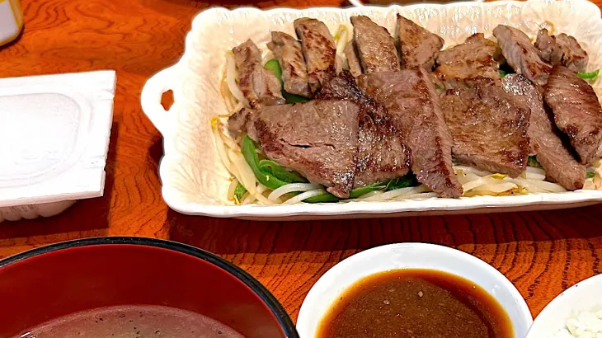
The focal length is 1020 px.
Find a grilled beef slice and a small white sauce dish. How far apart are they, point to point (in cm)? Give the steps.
Grilled beef slice: at (418, 124), depth ≈ 51.3 cm
Small white sauce dish: at (422, 262), depth ≈ 46.8 cm
Offset in the image plane ≈ 6.9 cm
Depth offset = 51.3 - 46.8 = 4.5 cm
Straight-line distance = √(offset in the image plane² + depth offset²) = √(6.9² + 4.5²) = 8.2 cm
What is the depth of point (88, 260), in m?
0.382
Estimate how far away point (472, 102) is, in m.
0.532
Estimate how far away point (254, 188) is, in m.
0.517
